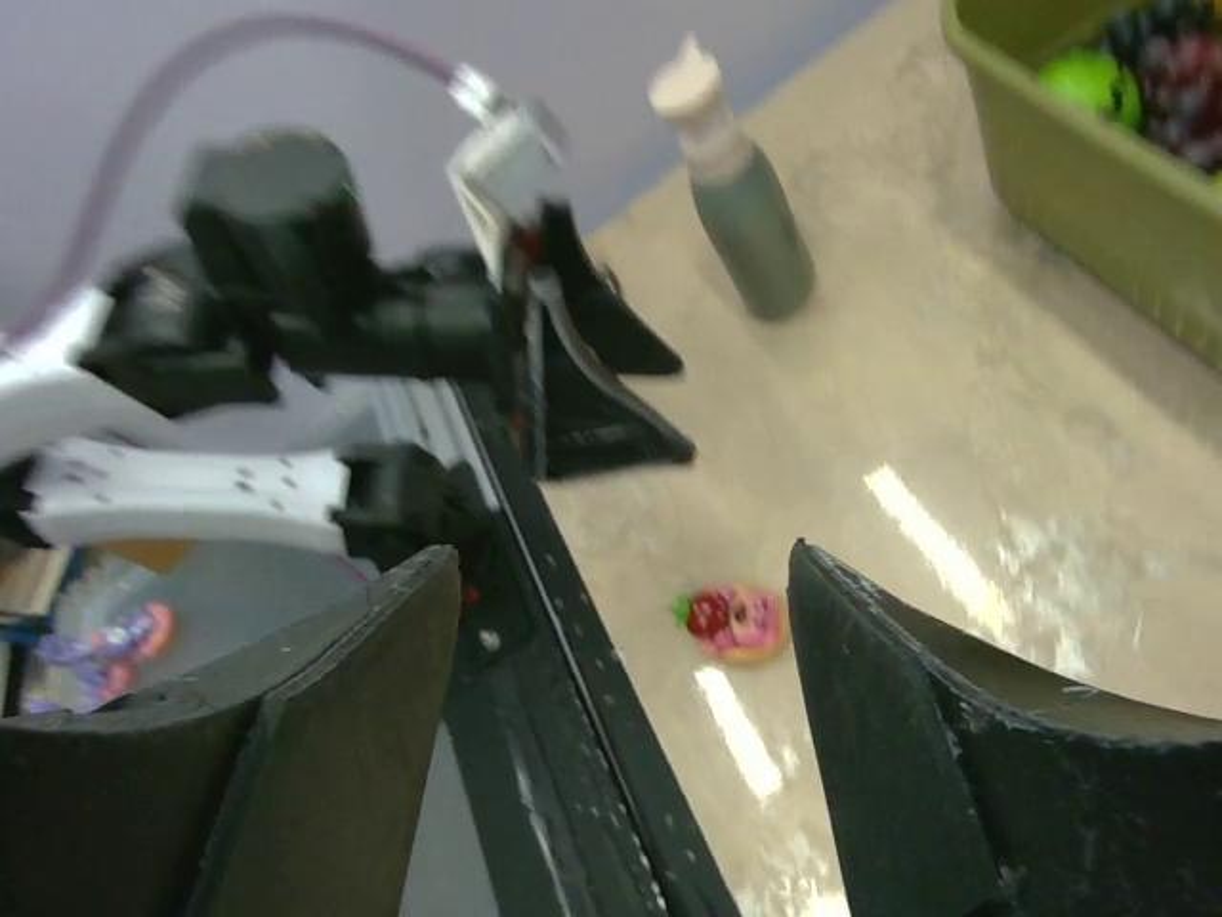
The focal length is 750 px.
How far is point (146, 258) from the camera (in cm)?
37.1
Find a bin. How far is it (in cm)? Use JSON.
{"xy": [1135, 214], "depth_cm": 39.5}
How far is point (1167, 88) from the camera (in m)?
0.452
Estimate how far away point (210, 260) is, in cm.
31.6
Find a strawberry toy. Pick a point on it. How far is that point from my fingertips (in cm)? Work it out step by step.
Where the fingertips would meet: at (619, 560), depth ≈ 14.9 cm
Strawberry toy: at (736, 621), depth ≈ 48.1 cm
Forward = object depth - fingertip depth = 48.1 - 14.9 = 33.2 cm
Right of the fingertips ≈ 7.2 cm
Down from the fingertips ≈ 7.9 cm
Straight-line distance = √(forward² + right² + down²) = √(33.2² + 7.2² + 7.9²) = 34.9 cm
